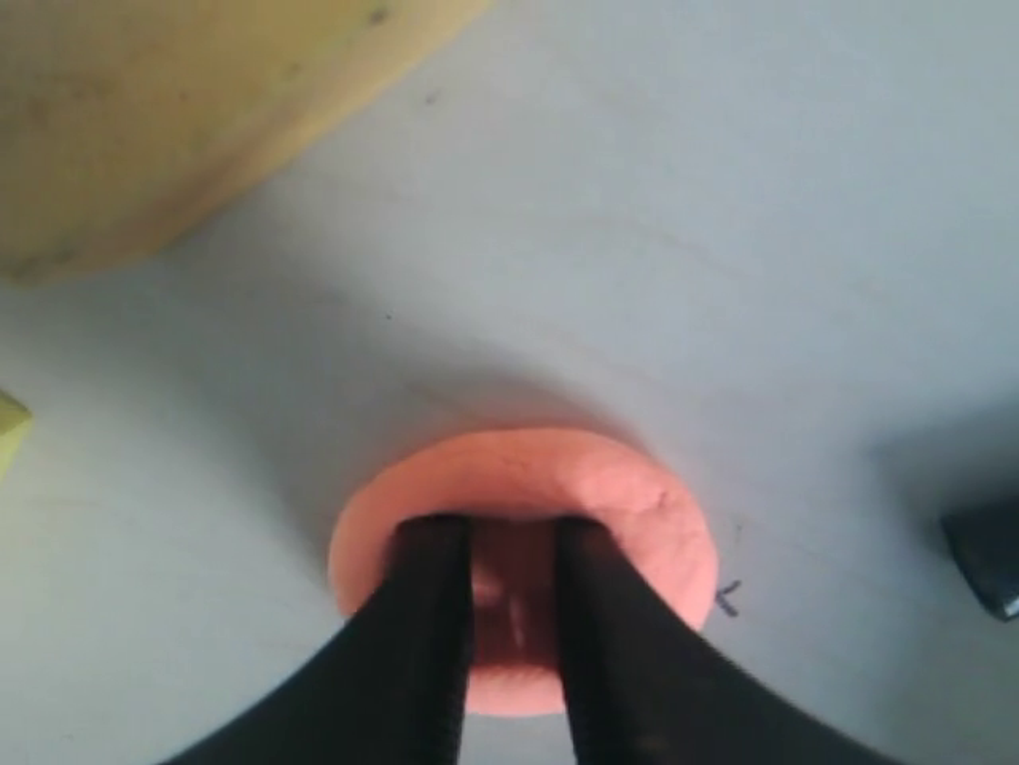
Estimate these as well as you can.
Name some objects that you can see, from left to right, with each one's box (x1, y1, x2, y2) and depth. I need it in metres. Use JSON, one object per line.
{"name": "yellow block", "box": [0, 0, 486, 282], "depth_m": 0.082}
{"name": "black plastic object", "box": [941, 500, 1019, 622], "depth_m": 0.118}

